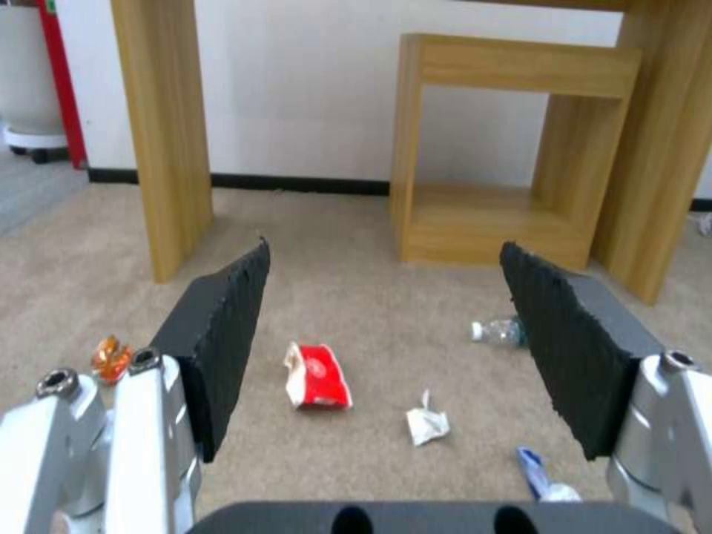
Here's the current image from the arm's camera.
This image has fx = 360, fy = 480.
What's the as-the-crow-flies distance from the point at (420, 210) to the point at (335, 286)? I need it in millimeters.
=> The real-world distance between the point at (420, 210) and the point at (335, 286) is approximately 377 millimeters.
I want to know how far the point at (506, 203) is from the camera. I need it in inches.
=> Measured from the camera, the point at (506, 203) is 49.5 inches away.
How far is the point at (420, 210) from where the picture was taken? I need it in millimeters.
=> The point at (420, 210) sits 1170 millimeters from the camera.
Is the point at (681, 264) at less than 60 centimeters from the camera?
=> No.
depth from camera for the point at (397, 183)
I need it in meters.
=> In this image, the depth of the point at (397, 183) is roughly 1.182 meters.
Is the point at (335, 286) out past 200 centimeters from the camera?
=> No.
